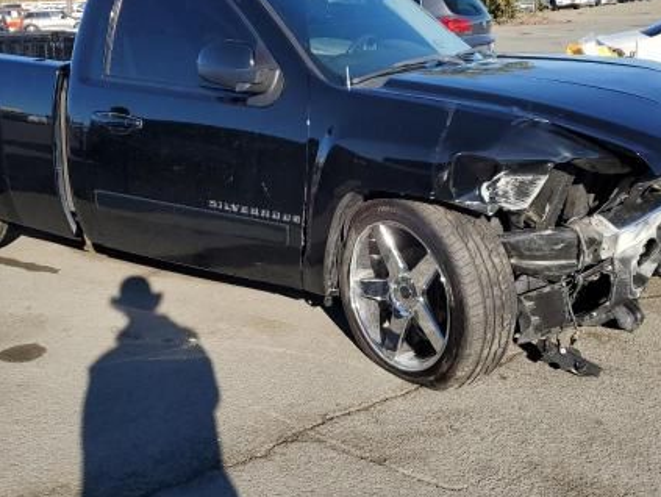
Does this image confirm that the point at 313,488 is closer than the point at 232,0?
Yes

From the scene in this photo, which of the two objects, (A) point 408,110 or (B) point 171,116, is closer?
(A) point 408,110

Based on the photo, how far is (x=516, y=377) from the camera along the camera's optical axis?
3709 mm

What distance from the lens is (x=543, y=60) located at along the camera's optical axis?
4.45 m

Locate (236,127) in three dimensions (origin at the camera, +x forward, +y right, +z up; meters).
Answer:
(3.82, -0.43, 0.56)

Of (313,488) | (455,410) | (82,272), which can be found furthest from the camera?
(82,272)

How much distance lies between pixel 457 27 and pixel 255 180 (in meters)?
10.3

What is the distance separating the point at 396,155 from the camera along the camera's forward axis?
3382 mm

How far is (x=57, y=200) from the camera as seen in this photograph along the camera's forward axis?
4.62 metres

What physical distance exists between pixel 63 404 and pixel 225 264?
1.01 m

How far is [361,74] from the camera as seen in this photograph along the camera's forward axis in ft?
12.5

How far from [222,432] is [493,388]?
118 centimetres

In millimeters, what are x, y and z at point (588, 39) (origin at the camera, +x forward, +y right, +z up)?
(8639, 2707, 2191)

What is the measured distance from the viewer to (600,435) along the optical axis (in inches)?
126

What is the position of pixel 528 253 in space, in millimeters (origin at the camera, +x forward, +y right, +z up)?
(3384, 807, -21)

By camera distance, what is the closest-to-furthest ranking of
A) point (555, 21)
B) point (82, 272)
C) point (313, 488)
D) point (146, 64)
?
1. point (313, 488)
2. point (146, 64)
3. point (82, 272)
4. point (555, 21)

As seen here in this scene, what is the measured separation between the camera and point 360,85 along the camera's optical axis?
3.68 metres

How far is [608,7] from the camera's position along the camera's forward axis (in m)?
56.6

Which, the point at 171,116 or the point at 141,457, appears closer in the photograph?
the point at 141,457

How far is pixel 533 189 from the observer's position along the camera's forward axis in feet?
10.9

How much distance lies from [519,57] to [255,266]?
1.96 meters

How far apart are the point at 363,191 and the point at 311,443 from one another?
107cm

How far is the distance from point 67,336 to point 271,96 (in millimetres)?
1681
